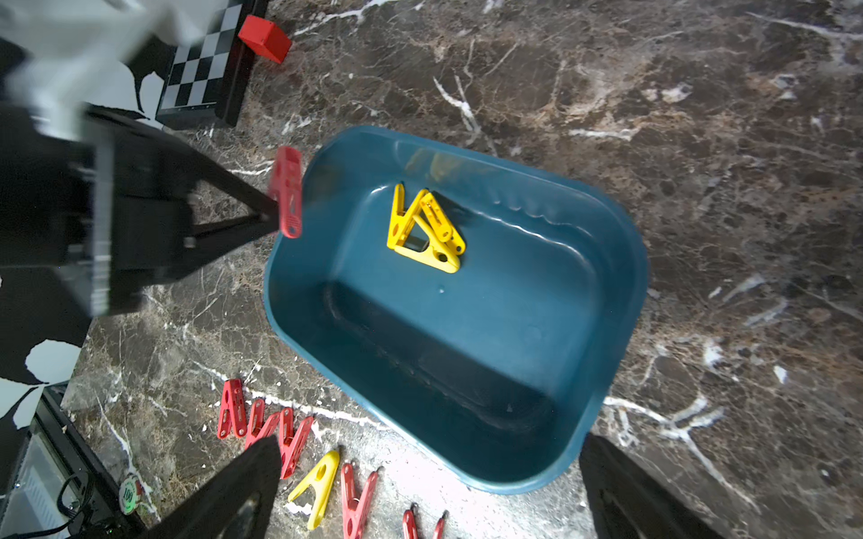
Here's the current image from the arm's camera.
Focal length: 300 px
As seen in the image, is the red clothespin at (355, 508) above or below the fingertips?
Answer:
In the image, the red clothespin at (355, 508) is below the fingertips.
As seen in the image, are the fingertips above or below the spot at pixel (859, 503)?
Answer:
In the image, the fingertips are above the spot at pixel (859, 503).
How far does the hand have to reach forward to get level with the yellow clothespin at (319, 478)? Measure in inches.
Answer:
Roughly 3.8 in ahead of the tips.
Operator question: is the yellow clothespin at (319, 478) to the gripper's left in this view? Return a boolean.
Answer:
True
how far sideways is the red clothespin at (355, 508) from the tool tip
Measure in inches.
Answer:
Close to 2.4 in to the left.
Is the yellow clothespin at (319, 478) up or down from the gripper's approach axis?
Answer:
It's down.
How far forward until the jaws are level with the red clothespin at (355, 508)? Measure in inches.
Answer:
3.2 in or so.
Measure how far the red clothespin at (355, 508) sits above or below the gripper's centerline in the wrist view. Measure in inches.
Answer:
It's 7.1 in down.
